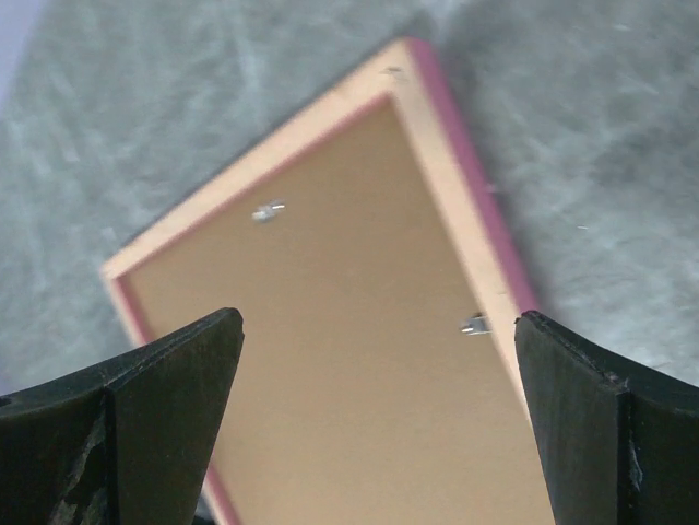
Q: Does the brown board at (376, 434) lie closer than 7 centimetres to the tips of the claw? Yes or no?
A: No
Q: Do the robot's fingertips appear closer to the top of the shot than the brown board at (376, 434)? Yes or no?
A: Yes
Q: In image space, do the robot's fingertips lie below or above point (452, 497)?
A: Above
